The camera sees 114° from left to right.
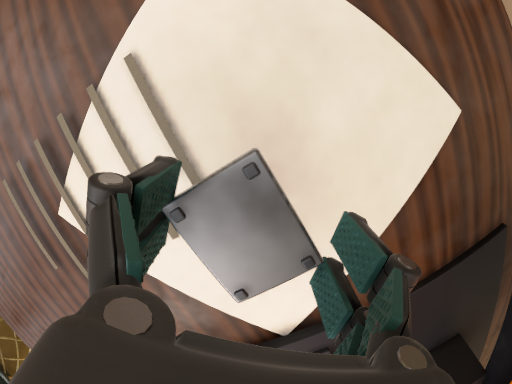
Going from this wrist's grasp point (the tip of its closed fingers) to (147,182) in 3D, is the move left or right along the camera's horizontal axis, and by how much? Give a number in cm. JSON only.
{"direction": "left", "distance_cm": 3.7}

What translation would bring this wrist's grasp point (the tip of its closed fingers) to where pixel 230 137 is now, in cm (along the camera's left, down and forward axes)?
(1.8, -6.6, 7.3)

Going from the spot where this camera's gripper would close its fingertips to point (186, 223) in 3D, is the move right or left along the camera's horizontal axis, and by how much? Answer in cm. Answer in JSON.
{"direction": "left", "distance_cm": 3.3}

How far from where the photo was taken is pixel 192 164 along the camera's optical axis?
207 millimetres

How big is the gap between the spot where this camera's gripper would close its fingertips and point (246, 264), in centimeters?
1.8

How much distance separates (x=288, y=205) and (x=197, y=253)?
0.055 m

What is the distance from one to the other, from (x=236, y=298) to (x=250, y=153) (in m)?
0.086

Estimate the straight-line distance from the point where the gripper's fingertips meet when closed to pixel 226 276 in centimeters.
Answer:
3.0

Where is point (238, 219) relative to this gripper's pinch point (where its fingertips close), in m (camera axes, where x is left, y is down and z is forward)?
(0.007, -0.009, -0.001)

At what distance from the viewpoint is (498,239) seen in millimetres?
230

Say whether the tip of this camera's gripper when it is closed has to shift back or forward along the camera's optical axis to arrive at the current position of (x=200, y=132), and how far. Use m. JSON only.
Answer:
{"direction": "forward", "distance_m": 0.071}

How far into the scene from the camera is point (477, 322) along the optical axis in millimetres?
286

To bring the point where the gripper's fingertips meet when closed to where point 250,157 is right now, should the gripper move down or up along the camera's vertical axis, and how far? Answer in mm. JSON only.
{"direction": "up", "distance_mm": 39}

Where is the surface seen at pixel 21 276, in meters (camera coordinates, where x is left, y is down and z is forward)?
(0.359, 0.129, 0.260)

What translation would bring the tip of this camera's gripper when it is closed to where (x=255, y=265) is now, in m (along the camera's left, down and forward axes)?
(-0.002, 0.017, 0.008)

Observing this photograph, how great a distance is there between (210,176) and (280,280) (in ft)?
0.230

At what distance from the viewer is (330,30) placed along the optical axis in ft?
0.563

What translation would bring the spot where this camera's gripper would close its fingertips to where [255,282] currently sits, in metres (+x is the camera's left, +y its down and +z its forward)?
(-0.002, 0.028, 0.012)

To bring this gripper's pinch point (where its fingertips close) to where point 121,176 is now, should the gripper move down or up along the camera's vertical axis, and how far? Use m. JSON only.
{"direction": "up", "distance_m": 0.028}

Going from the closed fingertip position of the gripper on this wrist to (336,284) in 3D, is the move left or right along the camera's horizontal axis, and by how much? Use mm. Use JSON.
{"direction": "right", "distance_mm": 42}
